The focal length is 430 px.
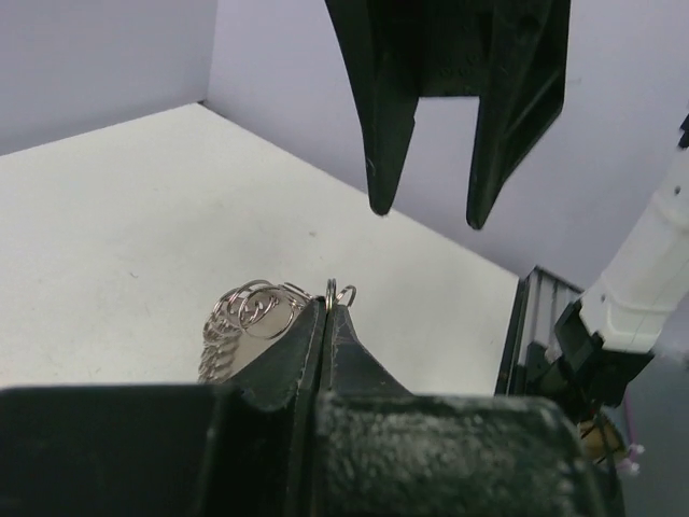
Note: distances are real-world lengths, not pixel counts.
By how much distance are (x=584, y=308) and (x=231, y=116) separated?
744mm

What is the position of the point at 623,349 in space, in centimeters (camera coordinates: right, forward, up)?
(27.5, 40.8, -8.4)

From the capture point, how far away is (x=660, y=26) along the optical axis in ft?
1.759

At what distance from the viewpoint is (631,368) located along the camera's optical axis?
1.371 ft

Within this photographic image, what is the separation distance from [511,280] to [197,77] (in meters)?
0.704

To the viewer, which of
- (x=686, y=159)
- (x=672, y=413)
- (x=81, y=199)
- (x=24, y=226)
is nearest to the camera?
(x=686, y=159)

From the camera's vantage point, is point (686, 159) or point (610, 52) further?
point (610, 52)

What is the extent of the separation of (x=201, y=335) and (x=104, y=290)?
0.117m

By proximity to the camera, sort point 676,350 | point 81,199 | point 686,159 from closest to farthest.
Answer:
point 686,159 → point 81,199 → point 676,350

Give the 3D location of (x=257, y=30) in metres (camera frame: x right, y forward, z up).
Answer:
(-0.154, 0.767, 0.425)

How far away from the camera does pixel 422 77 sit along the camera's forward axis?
0.213m

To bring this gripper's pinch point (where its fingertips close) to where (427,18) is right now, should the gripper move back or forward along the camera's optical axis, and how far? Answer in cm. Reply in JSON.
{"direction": "forward", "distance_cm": 3.6}

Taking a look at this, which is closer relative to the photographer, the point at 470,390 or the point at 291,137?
the point at 470,390

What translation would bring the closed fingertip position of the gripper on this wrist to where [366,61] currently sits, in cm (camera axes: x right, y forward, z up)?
(1.6, 3.4, 10.5)

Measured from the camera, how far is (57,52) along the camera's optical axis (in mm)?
562

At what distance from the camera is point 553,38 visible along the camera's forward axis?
17.2 cm

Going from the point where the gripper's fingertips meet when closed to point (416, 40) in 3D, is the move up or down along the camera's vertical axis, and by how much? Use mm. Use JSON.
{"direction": "up", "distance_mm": 121}

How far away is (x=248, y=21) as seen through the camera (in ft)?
2.510

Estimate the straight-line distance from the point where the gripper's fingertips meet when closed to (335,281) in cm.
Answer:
40.5

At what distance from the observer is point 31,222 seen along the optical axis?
48.9cm

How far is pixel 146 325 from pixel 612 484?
0.532 meters

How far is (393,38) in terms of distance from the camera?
0.619 ft

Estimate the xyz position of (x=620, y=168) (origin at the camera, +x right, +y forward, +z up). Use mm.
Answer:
(419, 631, 143)

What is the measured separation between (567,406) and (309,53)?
2.224ft

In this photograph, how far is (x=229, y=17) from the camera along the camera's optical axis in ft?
2.552

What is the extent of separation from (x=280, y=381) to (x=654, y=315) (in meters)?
0.433

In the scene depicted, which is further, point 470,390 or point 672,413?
point 672,413
